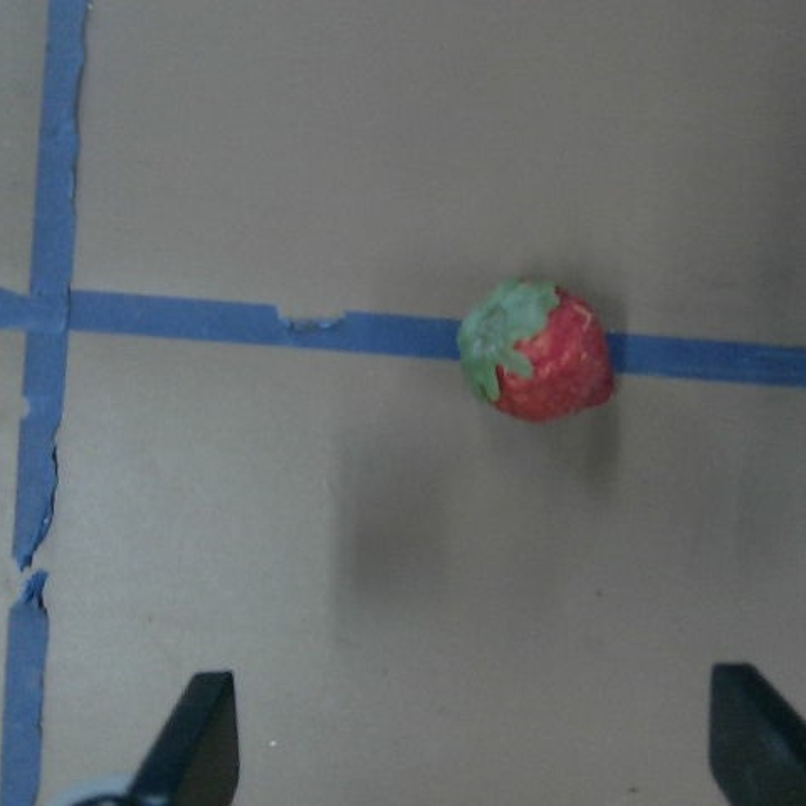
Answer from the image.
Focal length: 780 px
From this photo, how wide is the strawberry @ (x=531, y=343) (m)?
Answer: Approximately 0.031 m.
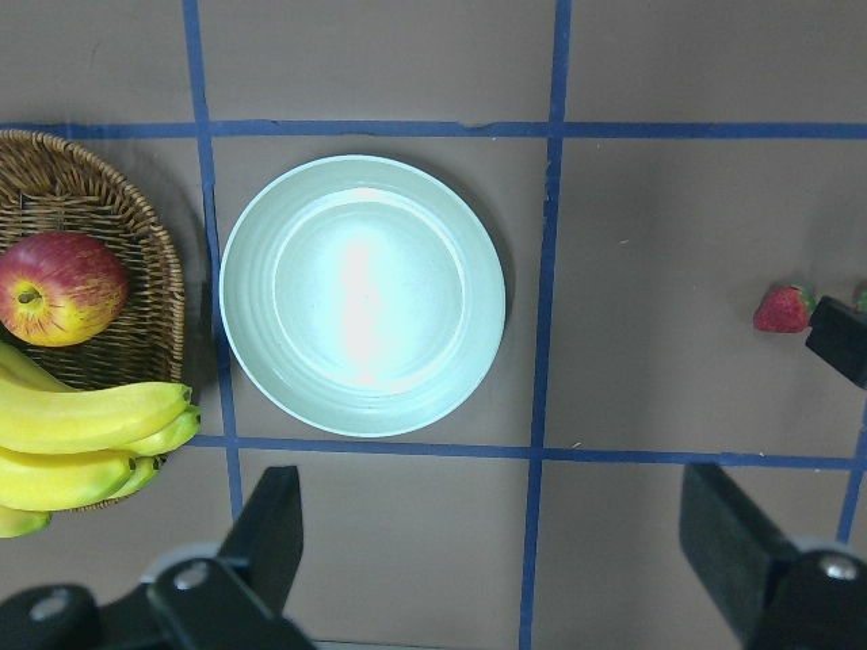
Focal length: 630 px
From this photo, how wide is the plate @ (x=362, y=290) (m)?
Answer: Approximately 0.197 m.
